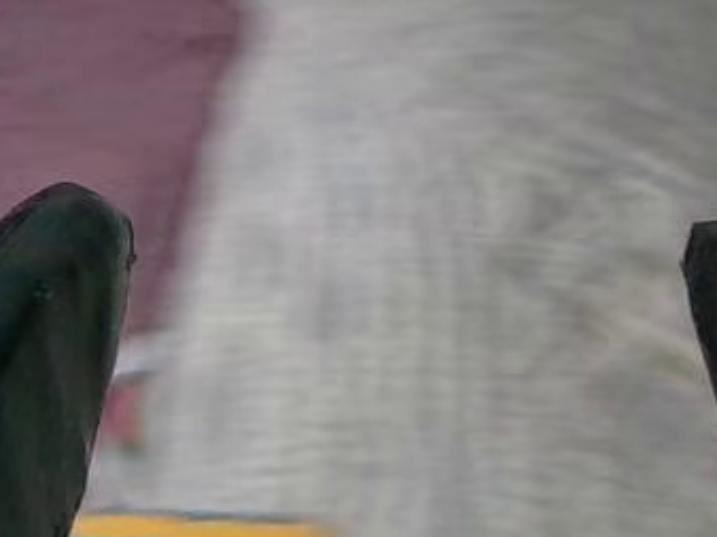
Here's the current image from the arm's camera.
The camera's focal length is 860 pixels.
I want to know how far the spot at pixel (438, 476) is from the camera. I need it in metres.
About 0.564 m from the camera.

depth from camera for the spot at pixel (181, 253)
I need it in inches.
Close to 27.1 in.

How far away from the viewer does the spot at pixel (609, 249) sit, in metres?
Around 0.725 m.

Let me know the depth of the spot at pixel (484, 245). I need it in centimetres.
Close to 72.0 cm.

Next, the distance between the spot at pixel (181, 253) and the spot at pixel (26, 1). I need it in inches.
roughly 16.7 in

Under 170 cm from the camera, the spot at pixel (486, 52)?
Yes.

